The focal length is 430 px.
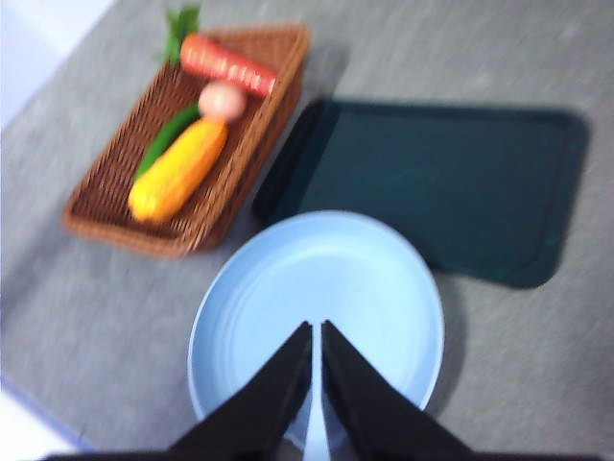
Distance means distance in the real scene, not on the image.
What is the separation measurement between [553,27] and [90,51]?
75.3cm

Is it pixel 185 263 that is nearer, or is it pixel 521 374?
pixel 521 374

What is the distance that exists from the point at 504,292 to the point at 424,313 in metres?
0.057

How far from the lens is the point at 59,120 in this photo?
695 millimetres

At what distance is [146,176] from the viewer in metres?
0.442

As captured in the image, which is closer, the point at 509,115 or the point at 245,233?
the point at 509,115

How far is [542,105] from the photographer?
367 mm

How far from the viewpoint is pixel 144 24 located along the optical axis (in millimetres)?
762

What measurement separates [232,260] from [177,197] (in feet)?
0.381

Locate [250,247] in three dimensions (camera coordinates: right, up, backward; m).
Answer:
(-0.055, -0.016, -0.371)

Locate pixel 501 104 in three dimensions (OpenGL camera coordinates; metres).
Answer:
(0.164, 0.110, -0.382)

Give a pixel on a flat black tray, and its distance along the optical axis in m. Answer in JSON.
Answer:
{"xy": [451, 186], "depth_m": 0.358}

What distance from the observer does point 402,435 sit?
6.8 cm

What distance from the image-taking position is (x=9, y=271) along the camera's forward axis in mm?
536

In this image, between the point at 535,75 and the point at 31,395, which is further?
the point at 31,395

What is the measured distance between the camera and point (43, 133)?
2.269ft

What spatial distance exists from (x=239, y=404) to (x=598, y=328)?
274 millimetres

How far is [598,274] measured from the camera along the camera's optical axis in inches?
11.29
